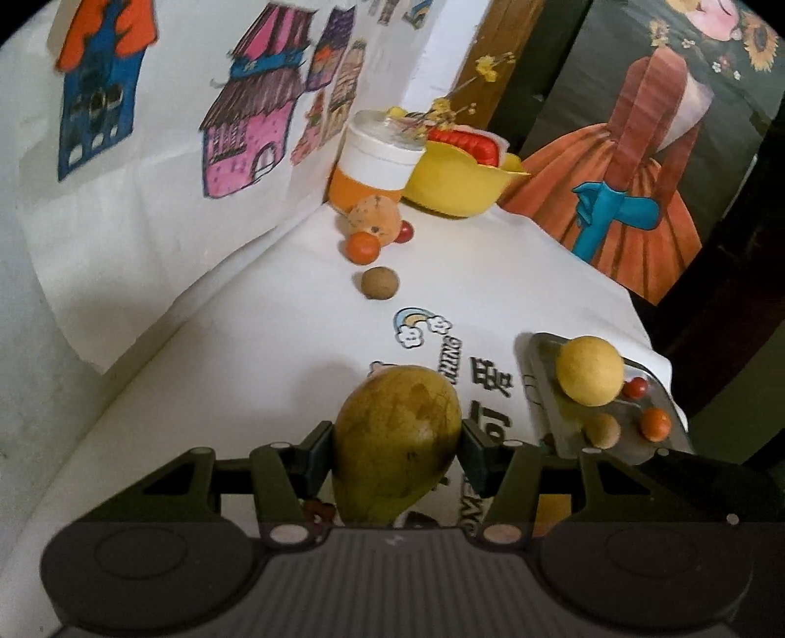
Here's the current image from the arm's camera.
Identify whichever of the small brown fruit at (379, 282) and the orange-and-white jar at (376, 165) lies farther from the camera. Answer in a sentence. It would be the orange-and-white jar.
Looking at the orange tomato at (362, 247), how wide is it? Round it. Answer in a sentence. My estimate is 0.03m.
Nearer to camera: the small tan fruit at (602, 431), or the spotted peach-coloured fruit at (374, 219)? Answer in a sentence. The small tan fruit is the nearer one.
Which sits closer to the camera, the yellow round fruit at (589, 371) or the yellow bowl at (461, 184), in this frame? Answer in a sentence. Pretty sure it's the yellow round fruit.
Which one is closer to the lens, the metal tray at (545, 388) or the green-yellow mango at (395, 439), in this image? Answer in a sentence. It looks like the green-yellow mango is nearer.
